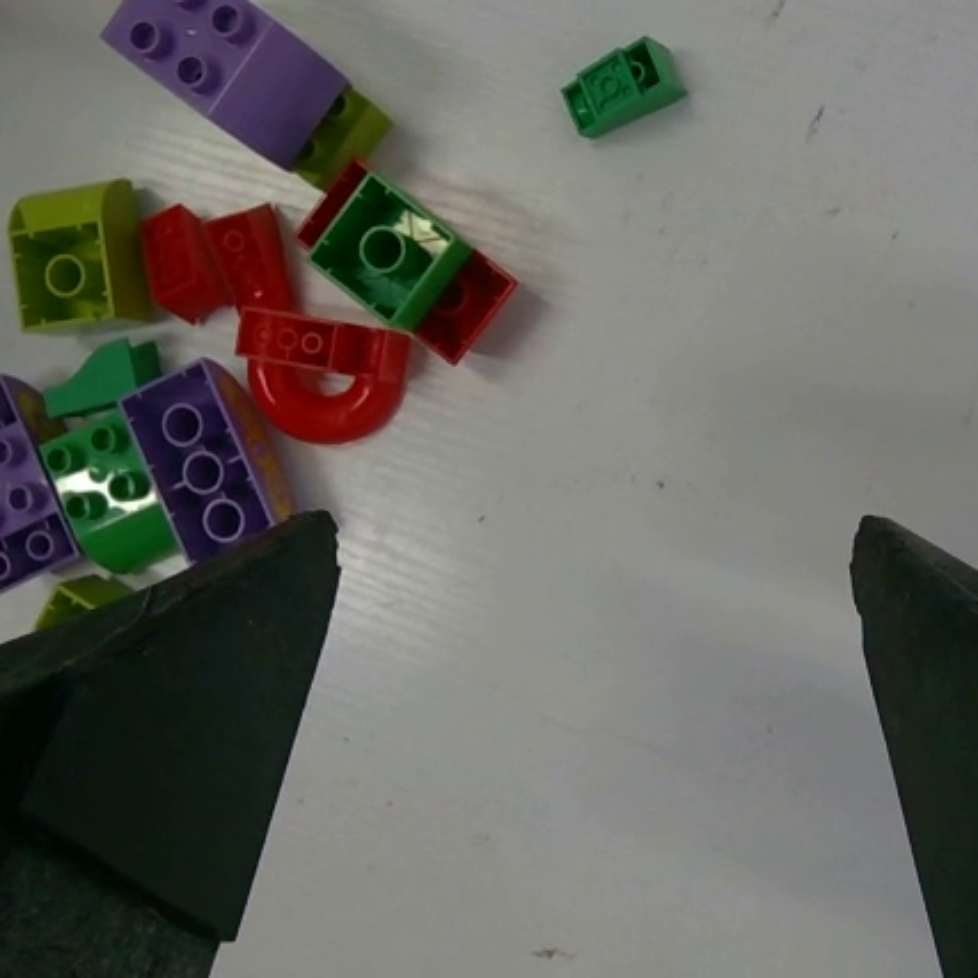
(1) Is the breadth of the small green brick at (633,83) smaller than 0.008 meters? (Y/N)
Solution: N
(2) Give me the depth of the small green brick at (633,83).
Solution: 0.265 meters
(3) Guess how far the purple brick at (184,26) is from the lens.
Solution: 0.235 meters
